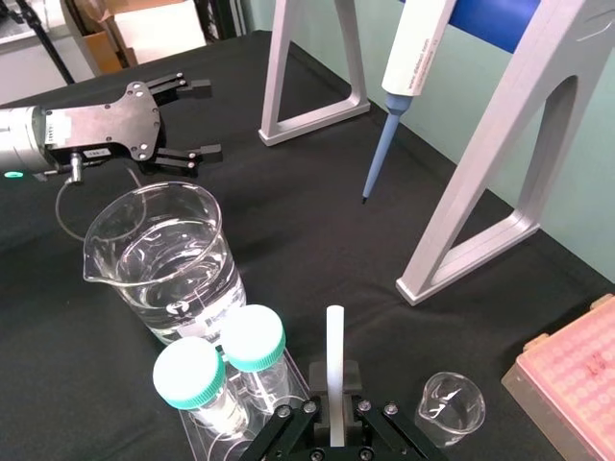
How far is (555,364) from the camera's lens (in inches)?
9.90

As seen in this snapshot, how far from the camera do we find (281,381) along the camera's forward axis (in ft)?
0.769

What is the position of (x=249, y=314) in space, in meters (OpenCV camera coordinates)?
(-0.034, 0.043, 0.209)

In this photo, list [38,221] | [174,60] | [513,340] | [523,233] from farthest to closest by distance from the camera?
[174,60], [38,221], [523,233], [513,340]

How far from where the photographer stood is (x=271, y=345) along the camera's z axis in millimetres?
196

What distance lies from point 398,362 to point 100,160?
1.058 feet

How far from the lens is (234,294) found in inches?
12.14

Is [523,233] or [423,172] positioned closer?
[523,233]

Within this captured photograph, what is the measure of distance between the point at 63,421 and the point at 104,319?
0.087 meters

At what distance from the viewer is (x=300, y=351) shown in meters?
0.321

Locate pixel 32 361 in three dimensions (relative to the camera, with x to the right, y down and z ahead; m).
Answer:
(-0.244, 0.109, 0.327)

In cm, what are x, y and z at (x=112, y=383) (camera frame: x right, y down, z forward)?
(-16.4, 12.2, 31.1)

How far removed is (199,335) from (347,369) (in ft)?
0.568

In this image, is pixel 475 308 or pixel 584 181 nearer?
pixel 475 308

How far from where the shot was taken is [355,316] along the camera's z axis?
1.109ft

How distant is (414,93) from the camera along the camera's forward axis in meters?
0.263

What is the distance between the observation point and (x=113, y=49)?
1.898 m

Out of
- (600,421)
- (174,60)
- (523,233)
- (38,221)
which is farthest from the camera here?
(174,60)

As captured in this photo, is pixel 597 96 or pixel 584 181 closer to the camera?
pixel 597 96

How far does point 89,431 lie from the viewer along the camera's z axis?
0.946 feet

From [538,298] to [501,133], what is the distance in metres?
0.186

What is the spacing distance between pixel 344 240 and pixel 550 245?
205mm

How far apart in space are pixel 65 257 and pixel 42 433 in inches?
6.94
